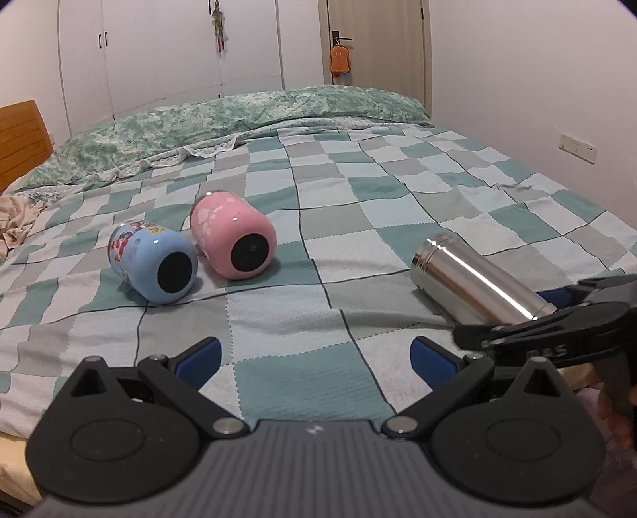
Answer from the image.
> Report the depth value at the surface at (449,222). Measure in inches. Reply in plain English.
The distance from the camera to the surface at (449,222) is 16.0 inches.
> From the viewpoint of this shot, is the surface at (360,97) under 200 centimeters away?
yes
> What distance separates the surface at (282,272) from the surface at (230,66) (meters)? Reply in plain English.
Taking depth into account, the surface at (282,272) and the surface at (230,66) are 2.009 meters apart.
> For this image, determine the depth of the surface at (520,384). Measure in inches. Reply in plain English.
In this image, the depth of the surface at (520,384) is roughly 2.7 inches.
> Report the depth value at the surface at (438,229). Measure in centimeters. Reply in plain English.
Along the camera's viewing axis, the surface at (438,229) is 39.3 centimeters out.
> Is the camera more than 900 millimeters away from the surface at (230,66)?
yes
